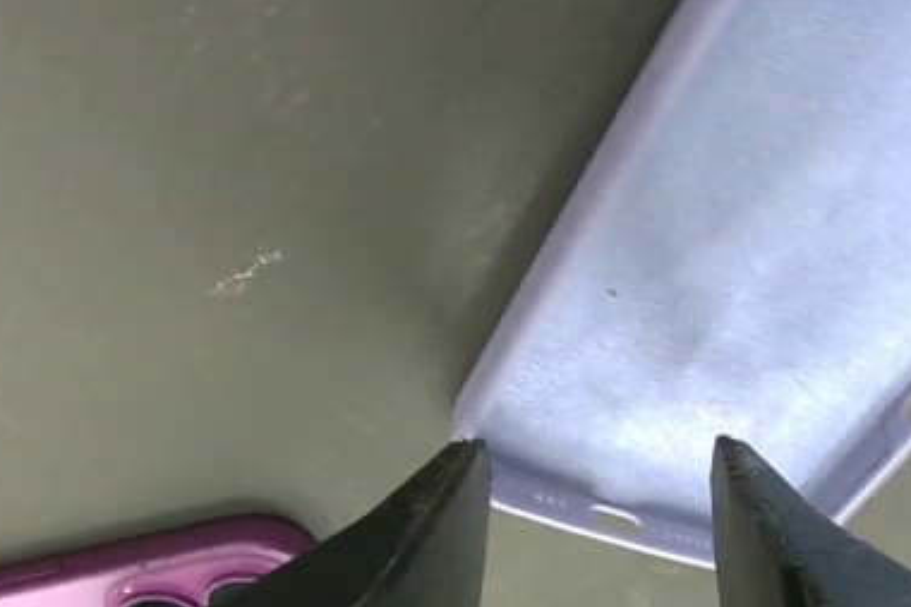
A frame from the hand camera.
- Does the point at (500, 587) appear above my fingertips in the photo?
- No.
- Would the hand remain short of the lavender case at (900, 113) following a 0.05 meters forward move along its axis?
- No.
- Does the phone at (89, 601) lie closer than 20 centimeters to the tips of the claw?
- Yes.
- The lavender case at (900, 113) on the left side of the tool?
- No.
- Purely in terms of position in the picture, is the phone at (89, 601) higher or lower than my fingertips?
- Lower.
